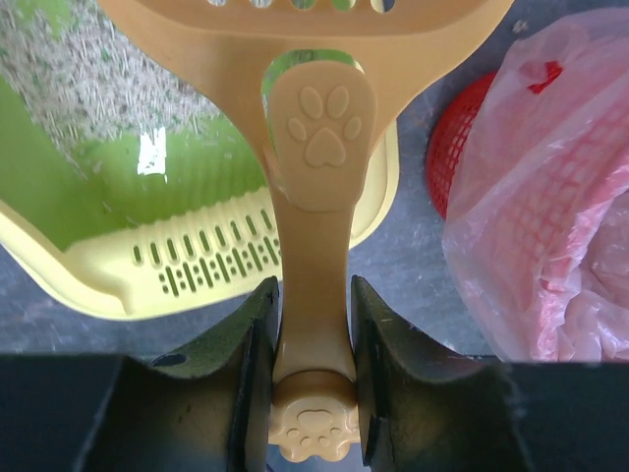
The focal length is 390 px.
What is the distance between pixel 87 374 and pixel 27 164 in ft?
1.02

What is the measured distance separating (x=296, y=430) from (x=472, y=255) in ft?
0.62

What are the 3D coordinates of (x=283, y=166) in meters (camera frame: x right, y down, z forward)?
(-0.009, -0.017, 0.092)

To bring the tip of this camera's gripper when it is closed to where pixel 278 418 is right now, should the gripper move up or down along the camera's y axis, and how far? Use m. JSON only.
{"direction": "down", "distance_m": 0.036}

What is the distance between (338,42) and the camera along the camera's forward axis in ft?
0.28

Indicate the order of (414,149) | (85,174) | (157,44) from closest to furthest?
(157,44) → (85,174) → (414,149)

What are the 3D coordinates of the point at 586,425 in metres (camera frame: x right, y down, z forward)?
(0.022, 0.015, 0.031)

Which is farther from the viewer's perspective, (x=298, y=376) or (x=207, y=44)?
(x=298, y=376)

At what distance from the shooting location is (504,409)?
0.04 m

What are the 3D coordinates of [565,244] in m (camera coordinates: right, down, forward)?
(0.118, 0.004, 0.184)

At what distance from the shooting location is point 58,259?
24.9 centimetres

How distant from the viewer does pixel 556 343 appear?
8.68 inches

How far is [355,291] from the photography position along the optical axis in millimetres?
132

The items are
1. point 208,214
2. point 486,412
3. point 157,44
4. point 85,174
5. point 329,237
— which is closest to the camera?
point 486,412

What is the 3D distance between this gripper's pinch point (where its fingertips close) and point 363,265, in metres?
0.29

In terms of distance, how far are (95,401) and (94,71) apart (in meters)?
0.33

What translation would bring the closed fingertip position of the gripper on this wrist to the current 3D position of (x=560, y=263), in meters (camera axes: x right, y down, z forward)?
(0.120, -0.007, 0.038)

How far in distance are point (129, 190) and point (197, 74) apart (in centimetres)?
28.5

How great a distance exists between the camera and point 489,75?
1.167 feet

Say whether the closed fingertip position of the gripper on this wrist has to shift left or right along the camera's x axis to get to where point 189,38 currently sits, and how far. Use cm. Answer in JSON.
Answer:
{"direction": "left", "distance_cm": 2.6}

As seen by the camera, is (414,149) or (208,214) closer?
(208,214)

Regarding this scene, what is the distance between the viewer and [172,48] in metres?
0.08

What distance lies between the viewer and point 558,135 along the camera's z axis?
0.650ft

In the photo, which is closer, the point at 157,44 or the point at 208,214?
the point at 157,44

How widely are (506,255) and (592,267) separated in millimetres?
147

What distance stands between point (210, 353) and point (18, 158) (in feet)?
0.90

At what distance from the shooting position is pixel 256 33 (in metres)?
0.08
